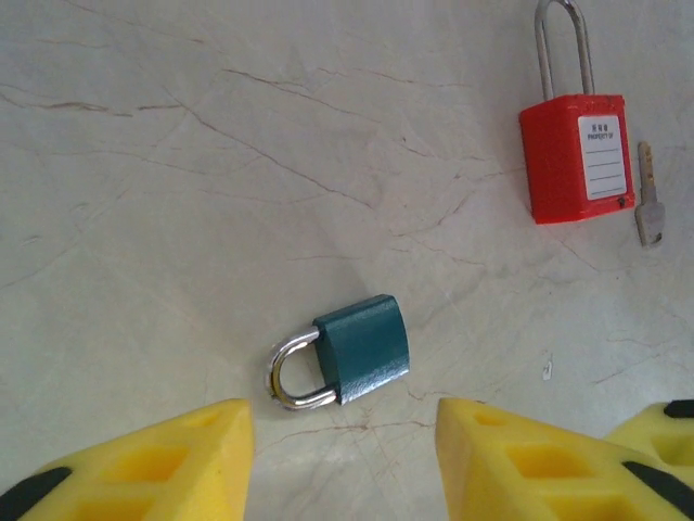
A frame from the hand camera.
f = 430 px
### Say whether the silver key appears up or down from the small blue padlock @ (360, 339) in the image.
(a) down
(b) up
b

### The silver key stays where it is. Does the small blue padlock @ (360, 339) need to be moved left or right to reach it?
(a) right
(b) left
a

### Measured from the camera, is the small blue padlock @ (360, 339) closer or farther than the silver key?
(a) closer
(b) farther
a

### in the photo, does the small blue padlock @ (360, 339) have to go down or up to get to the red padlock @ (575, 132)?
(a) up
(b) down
a

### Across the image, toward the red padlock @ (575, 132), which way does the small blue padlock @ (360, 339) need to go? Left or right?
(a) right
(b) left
a

